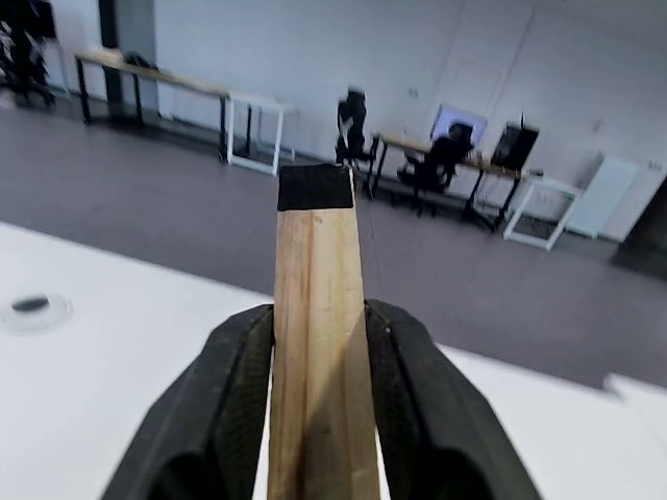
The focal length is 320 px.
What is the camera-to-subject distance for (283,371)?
0.090m

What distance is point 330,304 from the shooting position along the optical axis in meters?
0.096

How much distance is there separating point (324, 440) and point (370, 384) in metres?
0.018

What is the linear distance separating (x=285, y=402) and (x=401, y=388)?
0.037 metres

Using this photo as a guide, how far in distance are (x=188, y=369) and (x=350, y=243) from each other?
0.198ft

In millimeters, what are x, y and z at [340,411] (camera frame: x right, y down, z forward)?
(3, 38, 85)

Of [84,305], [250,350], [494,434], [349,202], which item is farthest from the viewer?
[84,305]

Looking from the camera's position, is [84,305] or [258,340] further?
[84,305]

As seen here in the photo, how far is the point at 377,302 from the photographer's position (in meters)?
0.097

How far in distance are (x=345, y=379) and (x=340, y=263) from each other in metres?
0.035

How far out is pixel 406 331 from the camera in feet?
0.255

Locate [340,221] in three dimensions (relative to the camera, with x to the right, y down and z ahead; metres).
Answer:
(0.003, -0.017, 0.107)

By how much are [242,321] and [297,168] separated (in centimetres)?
6.4

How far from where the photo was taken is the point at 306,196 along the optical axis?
0.112 metres

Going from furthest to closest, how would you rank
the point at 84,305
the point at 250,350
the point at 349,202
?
the point at 84,305 > the point at 349,202 > the point at 250,350

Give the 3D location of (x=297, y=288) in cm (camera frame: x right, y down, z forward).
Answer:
(-1.0, 0.5, 9.8)

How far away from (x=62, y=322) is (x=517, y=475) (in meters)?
0.393

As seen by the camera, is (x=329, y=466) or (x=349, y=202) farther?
(x=349, y=202)

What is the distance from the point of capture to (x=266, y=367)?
8.9 cm

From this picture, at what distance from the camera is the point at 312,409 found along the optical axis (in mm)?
85

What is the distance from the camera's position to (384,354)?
78mm

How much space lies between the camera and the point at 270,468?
8.2cm
